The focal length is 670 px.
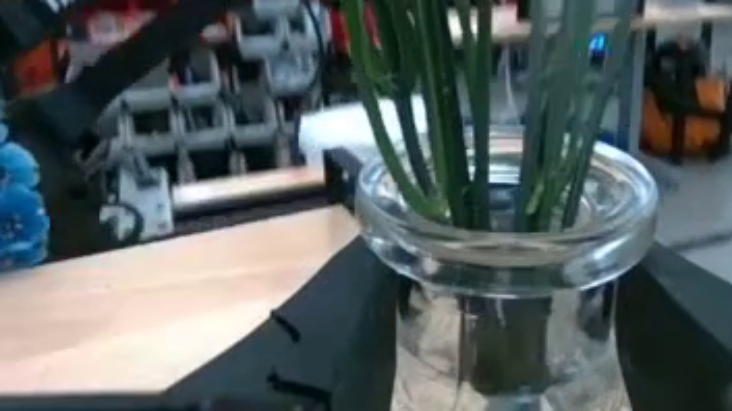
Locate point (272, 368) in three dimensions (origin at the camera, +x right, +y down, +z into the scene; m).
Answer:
(-0.009, 0.015, 0.066)

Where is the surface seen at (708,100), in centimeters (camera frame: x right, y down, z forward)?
(162.5, -49.3, 301.6)

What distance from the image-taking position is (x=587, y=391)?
3.79 inches

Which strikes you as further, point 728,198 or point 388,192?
point 728,198

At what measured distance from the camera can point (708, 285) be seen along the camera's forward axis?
8.1cm

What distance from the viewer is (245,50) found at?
7.522 ft

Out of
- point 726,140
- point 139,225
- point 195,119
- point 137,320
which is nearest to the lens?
point 137,320

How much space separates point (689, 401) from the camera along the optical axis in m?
0.075

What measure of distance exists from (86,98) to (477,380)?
24.18 inches

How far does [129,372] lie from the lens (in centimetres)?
25.4

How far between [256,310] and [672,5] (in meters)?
2.964

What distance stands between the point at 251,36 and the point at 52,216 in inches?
68.22

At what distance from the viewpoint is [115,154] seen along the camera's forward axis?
70.4 cm

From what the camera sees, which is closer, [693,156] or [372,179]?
[372,179]

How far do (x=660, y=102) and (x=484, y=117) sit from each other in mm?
3352

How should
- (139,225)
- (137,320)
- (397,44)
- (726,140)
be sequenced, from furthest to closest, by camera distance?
(726,140), (139,225), (137,320), (397,44)

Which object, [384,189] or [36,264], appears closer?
[384,189]

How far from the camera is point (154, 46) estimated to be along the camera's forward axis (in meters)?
0.621

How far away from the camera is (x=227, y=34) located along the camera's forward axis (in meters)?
2.263

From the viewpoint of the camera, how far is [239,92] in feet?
7.718

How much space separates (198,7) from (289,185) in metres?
0.242

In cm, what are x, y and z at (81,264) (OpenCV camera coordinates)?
(-13.4, 2.7, 34.0)

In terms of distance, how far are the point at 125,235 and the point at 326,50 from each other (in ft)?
5.787
